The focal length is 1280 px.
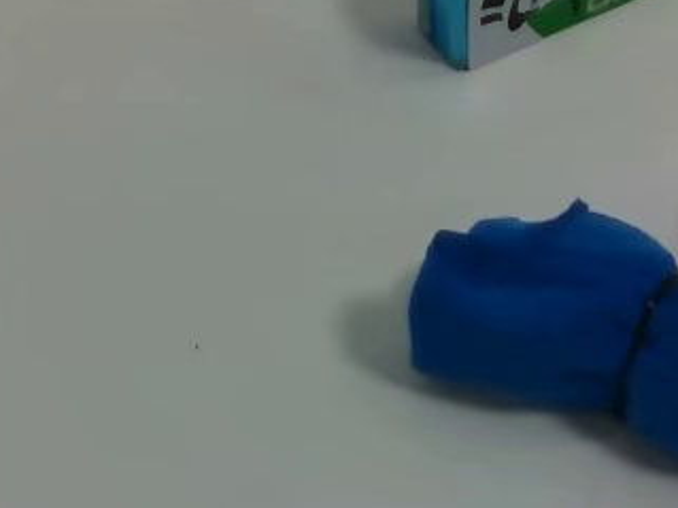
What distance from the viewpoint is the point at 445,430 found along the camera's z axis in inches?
17.44

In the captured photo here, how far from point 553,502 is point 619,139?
17.9cm

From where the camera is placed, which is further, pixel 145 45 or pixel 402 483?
pixel 145 45

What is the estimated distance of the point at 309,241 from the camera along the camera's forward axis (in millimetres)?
506

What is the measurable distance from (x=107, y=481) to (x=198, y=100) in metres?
0.195

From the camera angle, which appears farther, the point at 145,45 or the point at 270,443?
the point at 145,45

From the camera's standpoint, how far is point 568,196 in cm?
51.7

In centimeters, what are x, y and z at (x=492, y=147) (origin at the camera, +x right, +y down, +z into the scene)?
(6.3, -4.4, 53.8)

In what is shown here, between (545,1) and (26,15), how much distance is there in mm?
236

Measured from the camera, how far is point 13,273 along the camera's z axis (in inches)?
19.60

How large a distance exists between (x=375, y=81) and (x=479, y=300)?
0.172 m

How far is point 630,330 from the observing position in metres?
0.417

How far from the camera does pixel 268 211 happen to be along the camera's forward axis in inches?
20.36

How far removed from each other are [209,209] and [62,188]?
0.062 metres

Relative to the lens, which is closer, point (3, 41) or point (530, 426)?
point (530, 426)

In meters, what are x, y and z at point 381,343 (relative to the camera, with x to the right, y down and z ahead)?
(0.016, 0.033, 0.470)

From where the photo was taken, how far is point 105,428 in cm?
44.7

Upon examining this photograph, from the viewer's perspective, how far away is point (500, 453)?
1.432ft

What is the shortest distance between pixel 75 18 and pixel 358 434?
0.268 metres

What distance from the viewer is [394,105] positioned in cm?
55.9

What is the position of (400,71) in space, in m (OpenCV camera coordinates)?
(0.027, -0.080, 0.573)
